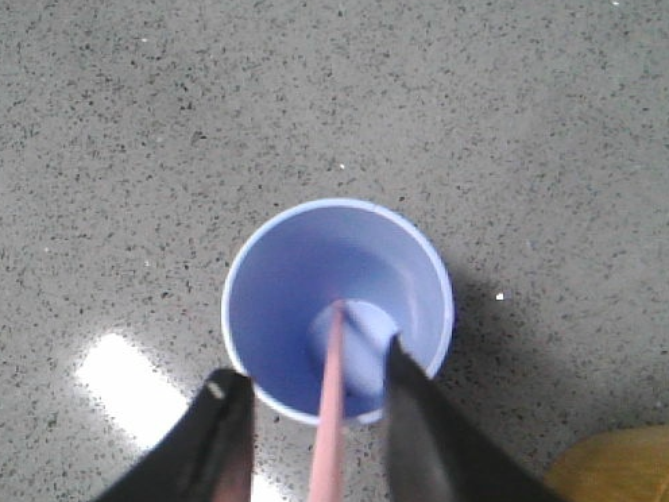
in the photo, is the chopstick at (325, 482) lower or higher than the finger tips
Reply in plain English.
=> The chopstick at (325, 482) is lower in the photo.
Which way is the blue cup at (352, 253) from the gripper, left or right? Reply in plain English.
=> right
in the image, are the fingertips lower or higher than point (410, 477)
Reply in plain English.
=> The fingertips are higher in the image.
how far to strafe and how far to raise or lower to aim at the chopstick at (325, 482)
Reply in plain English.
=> Shift 3 millimetres to the right and 42 millimetres down.
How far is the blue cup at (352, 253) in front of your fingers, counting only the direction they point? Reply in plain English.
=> 152 millimetres from the fingertips.
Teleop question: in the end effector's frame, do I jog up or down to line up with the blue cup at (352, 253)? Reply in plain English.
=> To aim directly at the blue cup at (352, 253), the end effector must shift, in its own frame, down.
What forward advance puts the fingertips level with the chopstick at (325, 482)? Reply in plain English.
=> About 32 millimetres, forward only.
